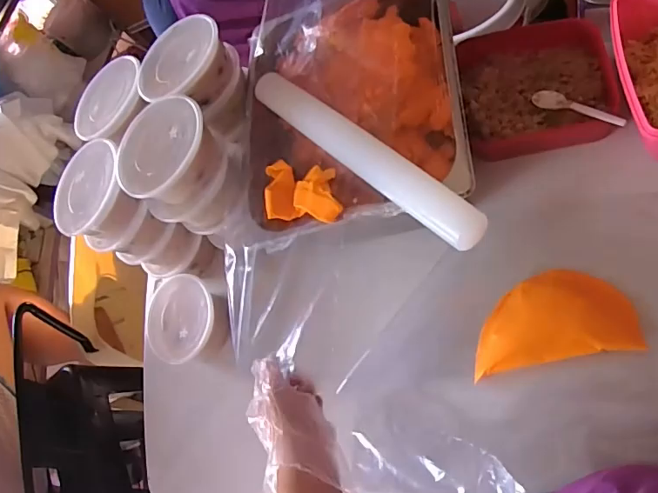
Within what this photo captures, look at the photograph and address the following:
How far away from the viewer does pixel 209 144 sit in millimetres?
576

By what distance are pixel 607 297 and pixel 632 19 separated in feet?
1.123

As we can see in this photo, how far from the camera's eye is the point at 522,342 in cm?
53.2

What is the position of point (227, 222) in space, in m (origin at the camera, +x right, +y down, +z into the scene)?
(-0.118, -0.028, 0.608)

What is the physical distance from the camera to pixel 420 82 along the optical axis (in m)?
0.606

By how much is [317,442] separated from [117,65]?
520 mm

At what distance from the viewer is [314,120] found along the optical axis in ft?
1.895

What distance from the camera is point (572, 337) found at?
0.504 metres

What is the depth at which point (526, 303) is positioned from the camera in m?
0.544

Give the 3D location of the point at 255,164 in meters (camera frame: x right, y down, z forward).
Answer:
(-0.089, -0.094, 0.617)

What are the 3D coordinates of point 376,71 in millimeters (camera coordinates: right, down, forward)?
(43, -194, 576)

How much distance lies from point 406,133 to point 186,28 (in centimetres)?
30.5

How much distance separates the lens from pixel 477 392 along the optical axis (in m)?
0.552

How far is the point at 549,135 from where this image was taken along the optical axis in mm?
577

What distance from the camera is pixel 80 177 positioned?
1.966 ft
